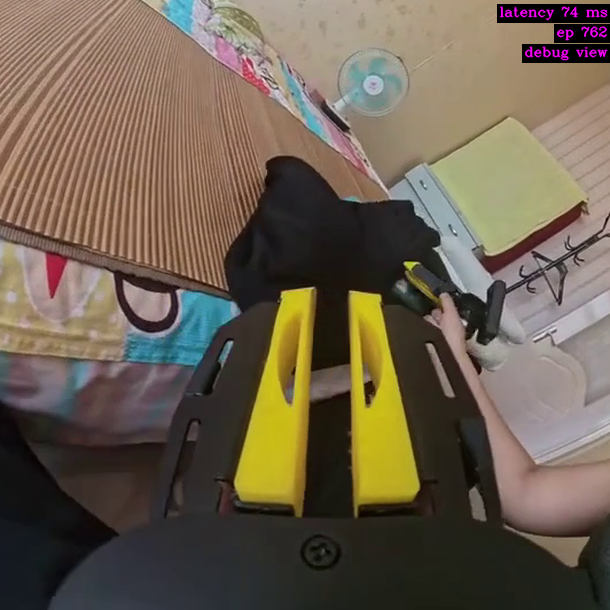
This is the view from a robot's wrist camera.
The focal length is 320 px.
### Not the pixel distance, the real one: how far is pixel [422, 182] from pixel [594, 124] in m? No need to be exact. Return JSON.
{"result_m": 2.2}

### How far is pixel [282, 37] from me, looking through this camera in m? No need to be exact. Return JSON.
{"result_m": 1.7}

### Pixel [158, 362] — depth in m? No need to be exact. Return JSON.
{"result_m": 0.4}

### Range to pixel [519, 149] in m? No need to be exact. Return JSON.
{"result_m": 2.5}

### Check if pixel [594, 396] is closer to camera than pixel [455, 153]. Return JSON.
{"result": true}

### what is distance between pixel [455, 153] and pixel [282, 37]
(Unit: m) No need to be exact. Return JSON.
{"result_m": 2.1}

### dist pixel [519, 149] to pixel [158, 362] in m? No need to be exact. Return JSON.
{"result_m": 3.5}

